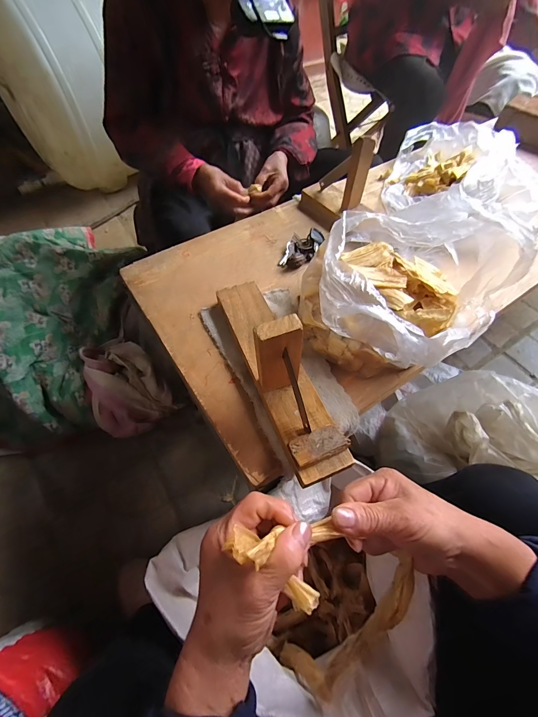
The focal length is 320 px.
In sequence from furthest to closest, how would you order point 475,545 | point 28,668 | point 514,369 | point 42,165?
point 42,165 → point 514,369 → point 28,668 → point 475,545

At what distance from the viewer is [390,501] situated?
0.26 metres

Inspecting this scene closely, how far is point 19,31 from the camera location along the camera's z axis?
898mm

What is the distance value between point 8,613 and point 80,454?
319mm

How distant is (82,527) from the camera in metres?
0.69

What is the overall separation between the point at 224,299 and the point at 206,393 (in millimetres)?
134

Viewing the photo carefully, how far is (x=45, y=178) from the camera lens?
4.384ft

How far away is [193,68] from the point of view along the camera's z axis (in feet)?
2.02

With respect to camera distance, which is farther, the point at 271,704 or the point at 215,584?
the point at 271,704

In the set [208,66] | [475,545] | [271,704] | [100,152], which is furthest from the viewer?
[100,152]

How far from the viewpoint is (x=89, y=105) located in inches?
41.03

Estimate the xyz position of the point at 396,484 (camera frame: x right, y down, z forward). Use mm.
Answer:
(108, 107, 267)

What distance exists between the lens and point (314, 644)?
20.19 inches

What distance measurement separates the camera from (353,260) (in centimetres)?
40.1

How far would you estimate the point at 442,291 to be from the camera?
1.271 ft

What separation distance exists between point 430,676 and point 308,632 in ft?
0.74

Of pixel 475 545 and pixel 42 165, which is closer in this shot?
pixel 475 545

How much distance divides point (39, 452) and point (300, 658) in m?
0.73

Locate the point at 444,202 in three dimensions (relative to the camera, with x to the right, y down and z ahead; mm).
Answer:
(181, -160, 325)

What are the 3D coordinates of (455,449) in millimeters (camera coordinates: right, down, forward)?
(347, 171, 589)

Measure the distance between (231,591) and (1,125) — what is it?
200.0cm

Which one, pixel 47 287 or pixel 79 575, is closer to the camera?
pixel 79 575

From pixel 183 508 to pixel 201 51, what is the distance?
0.95 m
